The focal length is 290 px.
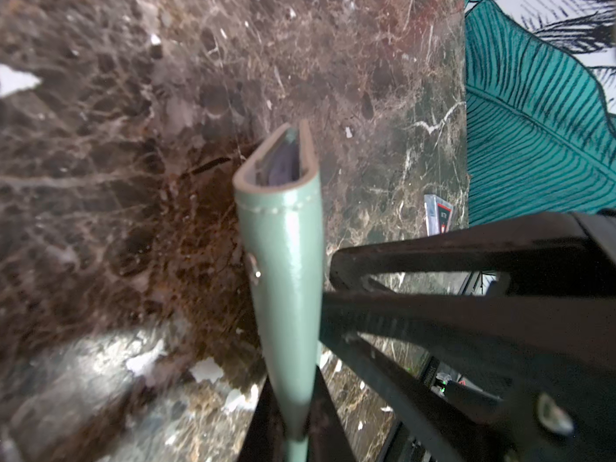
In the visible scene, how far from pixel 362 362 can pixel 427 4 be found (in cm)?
30.8

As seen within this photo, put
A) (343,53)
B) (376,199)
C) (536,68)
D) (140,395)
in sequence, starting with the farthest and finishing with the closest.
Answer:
(536,68) > (376,199) > (343,53) > (140,395)

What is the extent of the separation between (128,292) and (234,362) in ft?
0.17

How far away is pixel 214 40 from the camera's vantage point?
0.10 m

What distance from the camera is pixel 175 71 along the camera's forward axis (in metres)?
0.09

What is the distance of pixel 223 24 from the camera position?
0.342 feet

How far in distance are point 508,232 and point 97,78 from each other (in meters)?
0.13

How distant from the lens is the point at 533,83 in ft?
1.39

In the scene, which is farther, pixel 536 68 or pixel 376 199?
pixel 536 68

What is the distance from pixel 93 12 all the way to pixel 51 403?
0.319 ft

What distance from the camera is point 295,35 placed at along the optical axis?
0.442 ft

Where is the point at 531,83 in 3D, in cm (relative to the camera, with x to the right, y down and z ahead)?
(31.6, -19.7, 42.4)

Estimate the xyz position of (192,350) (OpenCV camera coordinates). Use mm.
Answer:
(-42, 40, 105)

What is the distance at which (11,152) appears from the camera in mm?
64

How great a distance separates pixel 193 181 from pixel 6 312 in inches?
2.25

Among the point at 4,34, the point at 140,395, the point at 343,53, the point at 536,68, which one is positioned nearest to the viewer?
the point at 4,34

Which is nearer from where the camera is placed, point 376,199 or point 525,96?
point 376,199

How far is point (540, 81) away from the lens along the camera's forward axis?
41.8 cm

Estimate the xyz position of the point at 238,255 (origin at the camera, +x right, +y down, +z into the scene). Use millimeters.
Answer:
(-28, 9, 118)

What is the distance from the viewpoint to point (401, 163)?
245 mm

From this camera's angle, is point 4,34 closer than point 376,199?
Yes

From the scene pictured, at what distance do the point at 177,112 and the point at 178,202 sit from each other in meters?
0.03

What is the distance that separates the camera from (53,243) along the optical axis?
72mm
